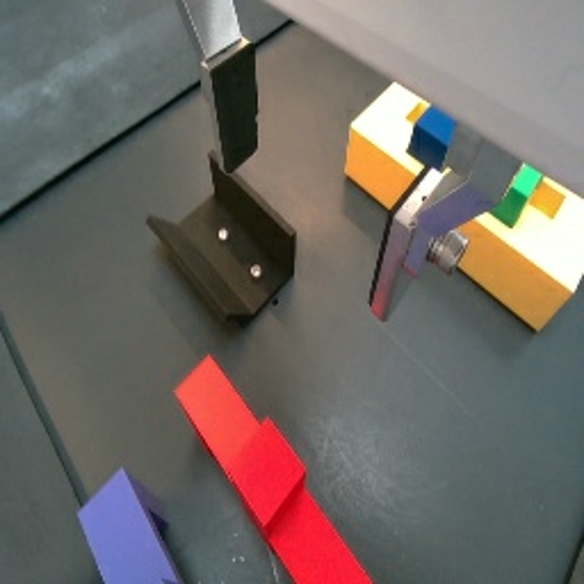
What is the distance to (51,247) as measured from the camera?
38.4cm

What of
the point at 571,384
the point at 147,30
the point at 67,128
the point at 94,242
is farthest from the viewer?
the point at 147,30

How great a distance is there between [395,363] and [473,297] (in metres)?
0.100

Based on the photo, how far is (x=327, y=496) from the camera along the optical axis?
0.275m

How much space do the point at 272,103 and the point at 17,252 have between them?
33.3cm

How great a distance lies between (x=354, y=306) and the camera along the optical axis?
1.139 ft

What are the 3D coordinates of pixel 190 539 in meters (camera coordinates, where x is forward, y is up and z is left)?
(0.264, -0.139, 0.071)

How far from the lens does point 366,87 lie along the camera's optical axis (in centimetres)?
49.8

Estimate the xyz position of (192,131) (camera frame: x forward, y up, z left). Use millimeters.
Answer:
(463, 157, 121)

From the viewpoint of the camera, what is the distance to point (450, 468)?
282 millimetres

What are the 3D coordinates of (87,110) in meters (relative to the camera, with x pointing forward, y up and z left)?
(0.433, 0.167, 0.243)

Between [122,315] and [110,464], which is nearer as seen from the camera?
[110,464]

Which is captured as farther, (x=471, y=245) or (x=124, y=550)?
(x=471, y=245)

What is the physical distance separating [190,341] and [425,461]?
0.218 meters

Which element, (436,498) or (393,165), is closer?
(436,498)

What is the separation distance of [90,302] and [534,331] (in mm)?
431

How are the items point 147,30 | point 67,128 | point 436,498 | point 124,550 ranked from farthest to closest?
point 147,30 > point 67,128 > point 436,498 > point 124,550

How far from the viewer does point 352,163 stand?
15.81 inches

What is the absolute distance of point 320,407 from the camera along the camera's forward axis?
305mm

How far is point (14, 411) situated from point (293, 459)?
243 mm

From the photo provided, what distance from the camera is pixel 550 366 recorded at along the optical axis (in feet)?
1.041

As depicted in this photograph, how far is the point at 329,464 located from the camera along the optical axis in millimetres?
285

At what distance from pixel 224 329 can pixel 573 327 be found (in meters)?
0.330
